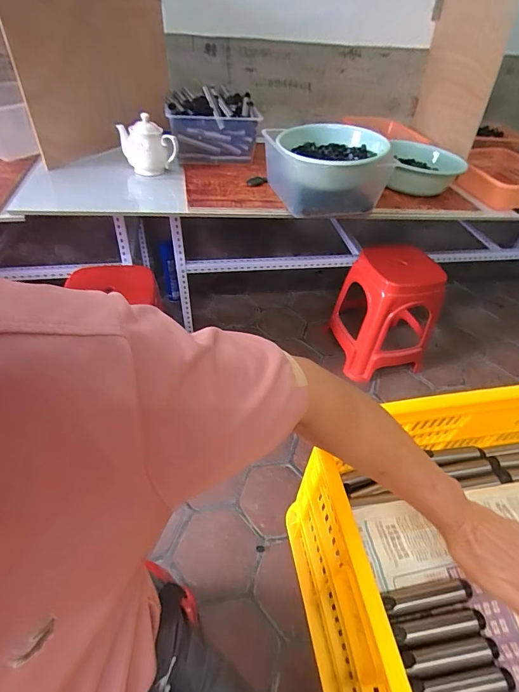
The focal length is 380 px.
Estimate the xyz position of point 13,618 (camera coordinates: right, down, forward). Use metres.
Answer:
(-0.123, 0.136, 0.189)

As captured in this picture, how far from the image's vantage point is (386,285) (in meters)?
1.311

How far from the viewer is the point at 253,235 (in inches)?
66.41

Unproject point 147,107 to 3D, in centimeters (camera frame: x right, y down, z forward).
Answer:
(-36.3, -77.2, 122.6)

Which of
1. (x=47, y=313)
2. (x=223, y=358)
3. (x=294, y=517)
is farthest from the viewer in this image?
(x=294, y=517)

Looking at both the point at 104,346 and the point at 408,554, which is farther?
the point at 408,554

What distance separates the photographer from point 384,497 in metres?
0.539

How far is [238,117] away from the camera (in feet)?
3.835

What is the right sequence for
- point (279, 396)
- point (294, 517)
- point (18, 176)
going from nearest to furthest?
point (279, 396) → point (294, 517) → point (18, 176)

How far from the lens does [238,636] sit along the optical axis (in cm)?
90.4

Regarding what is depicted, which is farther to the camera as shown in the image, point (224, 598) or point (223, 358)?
point (224, 598)

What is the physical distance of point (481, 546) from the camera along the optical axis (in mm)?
398

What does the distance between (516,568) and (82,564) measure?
1.351 ft

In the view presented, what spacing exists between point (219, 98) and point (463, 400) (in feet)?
3.736

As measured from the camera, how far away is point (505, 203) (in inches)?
48.46

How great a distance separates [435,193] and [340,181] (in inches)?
15.74

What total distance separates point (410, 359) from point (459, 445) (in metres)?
0.869

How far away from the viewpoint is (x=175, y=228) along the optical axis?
128.0cm

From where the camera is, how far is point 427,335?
1.443 meters

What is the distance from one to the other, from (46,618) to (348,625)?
1.156ft

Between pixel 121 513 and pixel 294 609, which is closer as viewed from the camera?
pixel 121 513

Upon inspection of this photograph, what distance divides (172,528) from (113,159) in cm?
112.5

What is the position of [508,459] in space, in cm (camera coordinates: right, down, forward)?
(40.9, 18.7, 62.1)
